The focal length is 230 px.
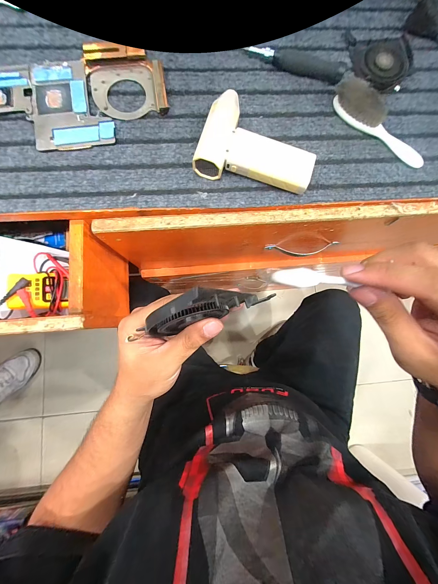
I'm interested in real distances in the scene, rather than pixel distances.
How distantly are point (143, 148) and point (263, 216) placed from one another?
17.7cm

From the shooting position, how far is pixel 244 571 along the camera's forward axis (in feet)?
0.567

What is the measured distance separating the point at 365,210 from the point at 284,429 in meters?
0.301

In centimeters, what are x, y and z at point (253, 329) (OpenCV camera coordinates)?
(15.8, 17.2, 104.2)

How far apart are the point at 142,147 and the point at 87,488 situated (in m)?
0.399

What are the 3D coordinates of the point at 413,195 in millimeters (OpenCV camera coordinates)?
(261, -130, 305)

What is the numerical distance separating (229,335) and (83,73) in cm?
89.8

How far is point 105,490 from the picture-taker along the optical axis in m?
0.253

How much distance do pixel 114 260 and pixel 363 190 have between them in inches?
15.54

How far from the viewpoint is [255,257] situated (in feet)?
1.639

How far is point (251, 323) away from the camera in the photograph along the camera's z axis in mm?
1043

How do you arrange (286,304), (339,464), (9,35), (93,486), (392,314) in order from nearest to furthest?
(392,314) < (93,486) < (339,464) < (9,35) < (286,304)

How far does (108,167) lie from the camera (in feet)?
0.950

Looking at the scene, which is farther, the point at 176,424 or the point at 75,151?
the point at 176,424

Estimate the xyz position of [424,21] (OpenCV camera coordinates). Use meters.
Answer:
(0.294, -0.386, 0.325)

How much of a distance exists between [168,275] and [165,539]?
0.392 metres

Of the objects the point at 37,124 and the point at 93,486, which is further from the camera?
the point at 37,124

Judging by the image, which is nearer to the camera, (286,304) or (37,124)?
(37,124)

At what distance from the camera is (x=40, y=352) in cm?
96.6

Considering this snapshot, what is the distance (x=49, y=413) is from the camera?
3.152 feet

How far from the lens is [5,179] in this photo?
0.279 m

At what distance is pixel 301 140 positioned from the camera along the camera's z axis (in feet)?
1.011

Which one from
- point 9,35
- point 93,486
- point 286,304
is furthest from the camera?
point 286,304
